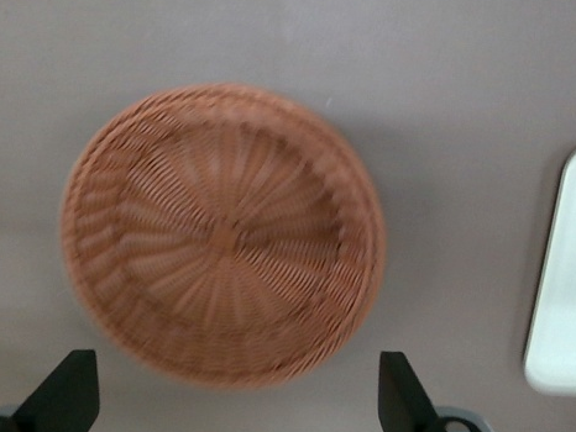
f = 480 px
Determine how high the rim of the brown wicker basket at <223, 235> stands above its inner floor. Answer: 1.9 inches.
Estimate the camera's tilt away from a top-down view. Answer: 18°.
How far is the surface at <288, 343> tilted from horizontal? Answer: 56°.
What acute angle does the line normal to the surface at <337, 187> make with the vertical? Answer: 56°.
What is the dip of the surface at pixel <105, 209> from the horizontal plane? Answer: 57°.
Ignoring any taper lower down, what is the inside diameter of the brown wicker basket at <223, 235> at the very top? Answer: 10.8 inches.
